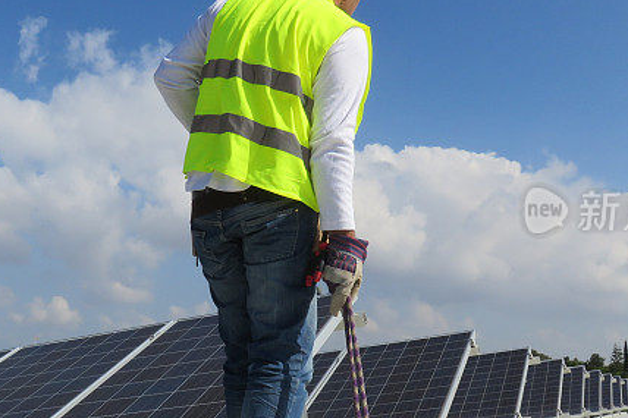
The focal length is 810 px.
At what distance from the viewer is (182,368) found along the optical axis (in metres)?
6.21

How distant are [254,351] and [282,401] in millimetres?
203

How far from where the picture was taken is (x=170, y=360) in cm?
657

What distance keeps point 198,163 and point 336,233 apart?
2.04 feet

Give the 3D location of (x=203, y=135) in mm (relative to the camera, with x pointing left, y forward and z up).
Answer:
(433, 3116, 286)

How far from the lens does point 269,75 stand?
301 centimetres

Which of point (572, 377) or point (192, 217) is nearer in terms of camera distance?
point (192, 217)

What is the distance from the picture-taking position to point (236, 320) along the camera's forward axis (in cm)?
313

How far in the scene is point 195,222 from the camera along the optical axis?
3104 millimetres

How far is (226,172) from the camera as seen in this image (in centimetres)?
289

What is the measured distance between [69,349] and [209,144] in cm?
559

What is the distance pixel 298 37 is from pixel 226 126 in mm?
431

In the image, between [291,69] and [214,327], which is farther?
[214,327]

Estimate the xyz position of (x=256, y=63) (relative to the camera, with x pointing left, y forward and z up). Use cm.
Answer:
(22, 304, 55)

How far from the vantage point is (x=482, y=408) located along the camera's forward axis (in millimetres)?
15797

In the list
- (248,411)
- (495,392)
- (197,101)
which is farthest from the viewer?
(495,392)

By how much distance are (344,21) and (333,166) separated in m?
0.60

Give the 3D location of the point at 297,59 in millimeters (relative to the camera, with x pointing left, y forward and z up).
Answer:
(65, 3011, 559)

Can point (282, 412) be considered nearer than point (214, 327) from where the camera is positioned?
Yes

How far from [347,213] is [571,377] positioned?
97.2 feet

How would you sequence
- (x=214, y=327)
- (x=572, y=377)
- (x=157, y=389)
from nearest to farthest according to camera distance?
(x=157, y=389) < (x=214, y=327) < (x=572, y=377)

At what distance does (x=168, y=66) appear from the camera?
3500 mm

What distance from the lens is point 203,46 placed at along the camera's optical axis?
136 inches
